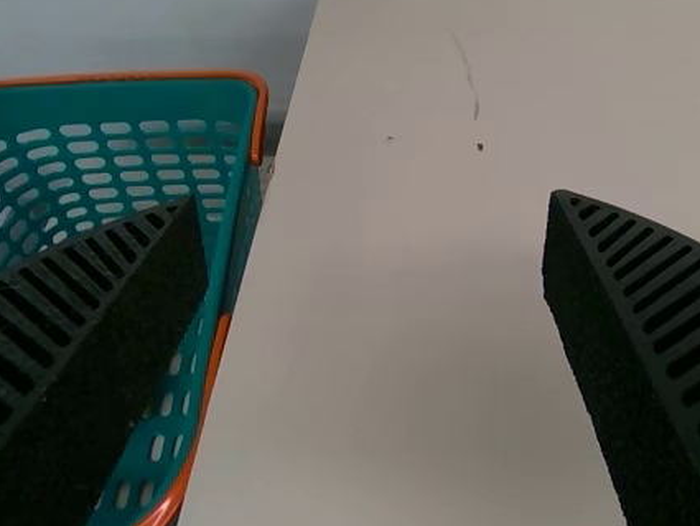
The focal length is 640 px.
<question>the depth at the surface at (x=292, y=464) in meters? Just the number.</question>
<answer>0.295</answer>
<question>the depth at the surface at (x=17, y=83) in meters? Just the number.</question>
<answer>0.550</answer>
<question>the depth at the surface at (x=615, y=7) in meters? Just the number.</question>
<answer>0.482</answer>
<question>the depth at the surface at (x=392, y=355) in meters? Just the number.</question>
<answer>0.321</answer>
<question>the depth at the surface at (x=35, y=416) in meters? Just the number.</question>
<answer>0.086</answer>
<question>the depth at the surface at (x=658, y=35) in meters? Just the number.</question>
<answer>0.456</answer>
